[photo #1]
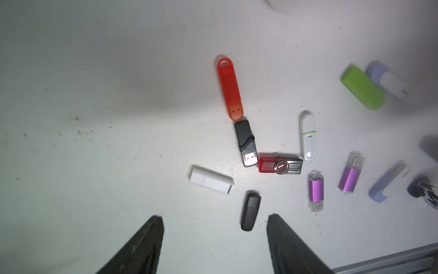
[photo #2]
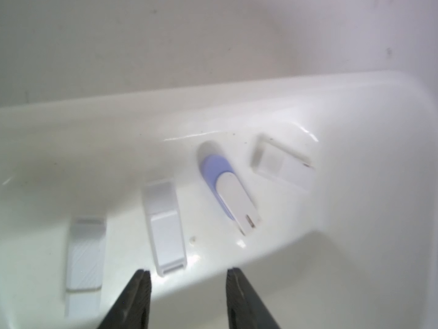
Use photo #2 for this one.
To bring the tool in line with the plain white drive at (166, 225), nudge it left.
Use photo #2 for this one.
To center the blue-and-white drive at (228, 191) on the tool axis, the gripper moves 24 millimetres to the right and 11 millimetres up.
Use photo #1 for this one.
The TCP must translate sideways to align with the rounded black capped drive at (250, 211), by 45 millimetres to the right.
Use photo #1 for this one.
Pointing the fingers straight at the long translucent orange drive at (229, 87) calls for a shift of 13 millimetres to the right and 56 millimetres up.
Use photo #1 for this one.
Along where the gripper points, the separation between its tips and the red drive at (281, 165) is 89 millimetres.
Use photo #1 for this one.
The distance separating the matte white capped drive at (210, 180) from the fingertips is 96 millimetres.
